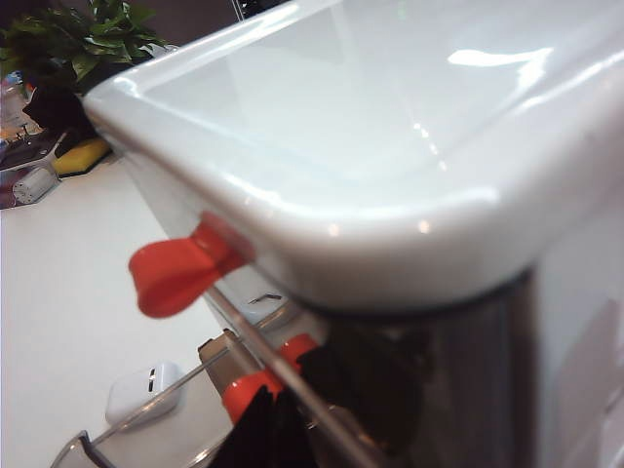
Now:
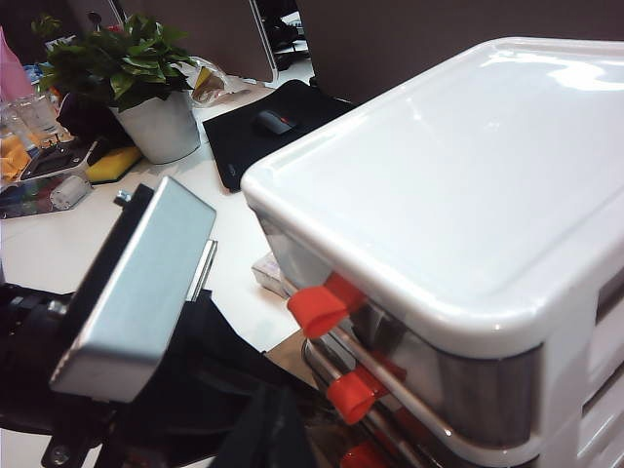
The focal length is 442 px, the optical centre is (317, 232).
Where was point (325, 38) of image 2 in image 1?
hidden
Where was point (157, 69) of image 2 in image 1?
[122, 48]
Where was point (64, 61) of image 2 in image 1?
[23, 43]
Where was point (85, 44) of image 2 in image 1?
[45, 24]
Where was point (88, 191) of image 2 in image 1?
[55, 184]
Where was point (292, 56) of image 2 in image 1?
hidden
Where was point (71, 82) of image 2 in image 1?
[32, 66]
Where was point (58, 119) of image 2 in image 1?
[25, 110]
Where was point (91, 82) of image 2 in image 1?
[52, 65]
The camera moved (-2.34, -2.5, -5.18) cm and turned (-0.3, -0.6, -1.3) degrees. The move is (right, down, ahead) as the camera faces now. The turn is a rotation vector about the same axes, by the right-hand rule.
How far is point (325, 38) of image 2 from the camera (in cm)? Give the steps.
In image 1: hidden, so can't triangulate
Depth by eye ≈ 87.1 cm
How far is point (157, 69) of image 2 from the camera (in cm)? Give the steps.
In image 1: (122, 48)
Lens distortion: small
Corrected for the turn = (122, 48) rotated by (0.3, 0.6, 1.3) degrees = (131, 42)
Disparity in y = 42 - 69 = -27 px
Pixels from centre = 42 - 232 = -190 px
Depth = (focal length * move down - pixels from centre * move ahead) / disparity = (442 * (-2.5) - (-190) * (-5.18)) / (-27) = (-1105 - 984.2) / (-27) = -2089.2 / (-27) = 77.4 cm
